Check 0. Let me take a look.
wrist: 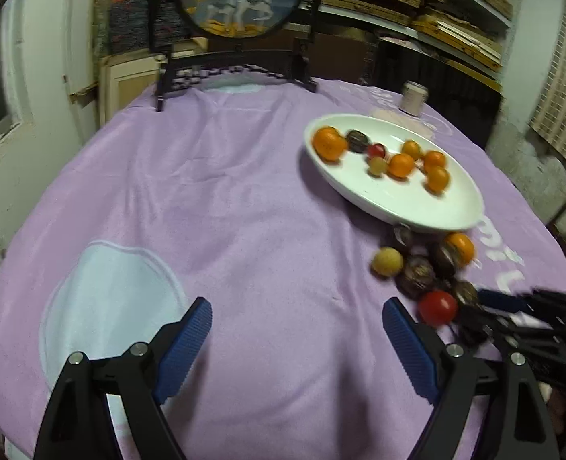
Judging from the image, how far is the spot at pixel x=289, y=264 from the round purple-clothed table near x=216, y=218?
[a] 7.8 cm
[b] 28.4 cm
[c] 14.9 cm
a
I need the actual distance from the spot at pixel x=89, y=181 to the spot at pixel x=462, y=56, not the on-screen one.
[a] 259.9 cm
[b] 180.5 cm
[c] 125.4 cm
b
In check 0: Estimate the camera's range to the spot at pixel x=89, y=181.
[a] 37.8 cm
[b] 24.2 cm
b
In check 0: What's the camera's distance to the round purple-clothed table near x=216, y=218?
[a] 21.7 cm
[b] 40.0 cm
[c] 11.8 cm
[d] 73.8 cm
a
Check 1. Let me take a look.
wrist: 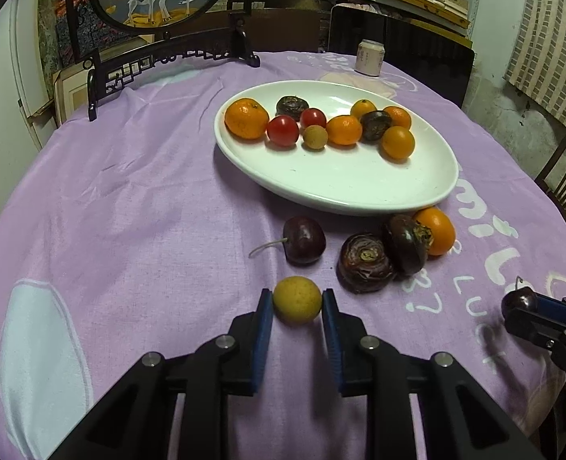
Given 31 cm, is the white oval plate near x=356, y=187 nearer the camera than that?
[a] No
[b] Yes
b
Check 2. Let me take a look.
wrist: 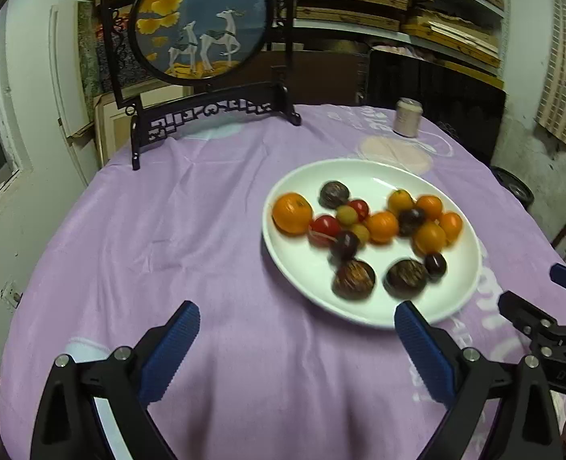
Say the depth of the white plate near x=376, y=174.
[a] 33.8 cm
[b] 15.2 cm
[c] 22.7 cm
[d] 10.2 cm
a
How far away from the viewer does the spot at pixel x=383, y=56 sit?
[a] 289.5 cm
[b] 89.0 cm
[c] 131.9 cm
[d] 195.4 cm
b
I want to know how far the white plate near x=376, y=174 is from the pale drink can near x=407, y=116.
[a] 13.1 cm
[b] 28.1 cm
b
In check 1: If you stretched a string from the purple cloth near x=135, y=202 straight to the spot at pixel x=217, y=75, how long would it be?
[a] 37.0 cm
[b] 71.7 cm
a
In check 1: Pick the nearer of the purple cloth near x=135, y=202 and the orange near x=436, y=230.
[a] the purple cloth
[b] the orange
b
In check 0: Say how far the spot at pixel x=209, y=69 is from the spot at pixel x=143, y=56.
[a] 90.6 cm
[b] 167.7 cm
a
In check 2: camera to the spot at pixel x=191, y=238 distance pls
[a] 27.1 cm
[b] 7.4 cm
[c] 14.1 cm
a
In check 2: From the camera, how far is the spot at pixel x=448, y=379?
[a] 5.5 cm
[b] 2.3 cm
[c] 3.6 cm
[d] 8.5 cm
a
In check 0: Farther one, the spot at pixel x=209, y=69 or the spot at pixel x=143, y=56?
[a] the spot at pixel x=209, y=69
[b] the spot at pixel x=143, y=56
b
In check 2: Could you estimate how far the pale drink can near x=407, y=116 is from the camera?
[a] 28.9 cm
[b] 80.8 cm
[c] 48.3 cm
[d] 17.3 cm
c
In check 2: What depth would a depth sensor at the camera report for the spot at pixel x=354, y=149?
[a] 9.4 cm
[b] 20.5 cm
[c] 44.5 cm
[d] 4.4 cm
c
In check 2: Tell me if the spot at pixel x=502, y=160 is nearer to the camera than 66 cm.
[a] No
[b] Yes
a
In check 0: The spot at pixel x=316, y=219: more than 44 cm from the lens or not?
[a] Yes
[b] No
b
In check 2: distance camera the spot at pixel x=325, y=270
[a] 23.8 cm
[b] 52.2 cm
a
